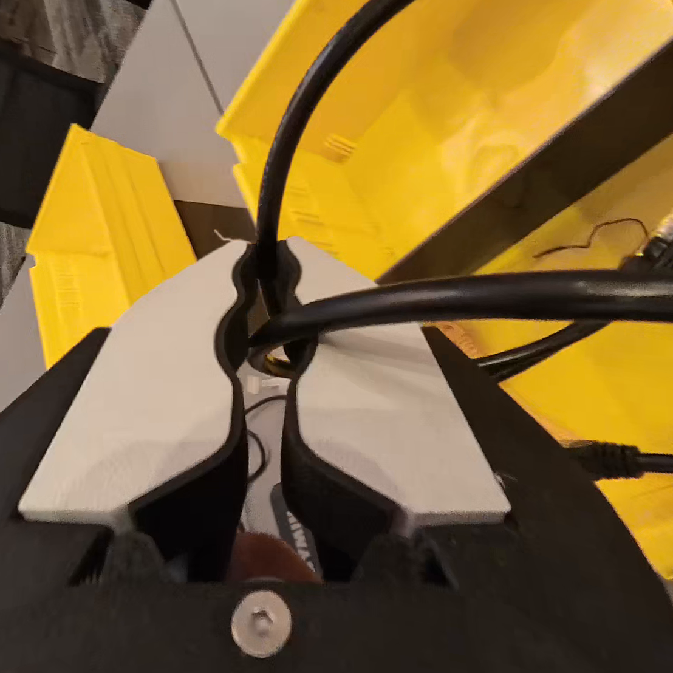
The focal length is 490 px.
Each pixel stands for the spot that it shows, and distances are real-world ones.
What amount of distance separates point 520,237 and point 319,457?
24.4cm

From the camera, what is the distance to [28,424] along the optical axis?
0.070 metres

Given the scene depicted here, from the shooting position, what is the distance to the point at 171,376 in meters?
0.081

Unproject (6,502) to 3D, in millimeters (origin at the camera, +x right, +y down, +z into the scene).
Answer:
(-44, 22, 61)

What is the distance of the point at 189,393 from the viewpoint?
7.9 centimetres

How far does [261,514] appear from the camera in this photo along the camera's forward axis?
0.446 meters

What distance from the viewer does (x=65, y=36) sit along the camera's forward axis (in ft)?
8.294

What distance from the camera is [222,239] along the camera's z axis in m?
0.473

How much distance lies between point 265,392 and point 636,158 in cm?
31.3

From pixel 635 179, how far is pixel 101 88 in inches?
35.93

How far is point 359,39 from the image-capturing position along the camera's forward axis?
0.311 ft

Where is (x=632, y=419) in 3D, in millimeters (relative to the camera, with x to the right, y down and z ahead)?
(133, 36, 257)

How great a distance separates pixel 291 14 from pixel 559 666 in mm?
288

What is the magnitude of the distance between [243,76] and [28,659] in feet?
1.604

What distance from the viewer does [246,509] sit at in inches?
18.00

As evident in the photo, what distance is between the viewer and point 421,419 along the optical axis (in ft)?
0.263

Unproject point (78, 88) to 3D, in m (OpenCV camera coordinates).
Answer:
(-0.516, -0.493, 0.855)
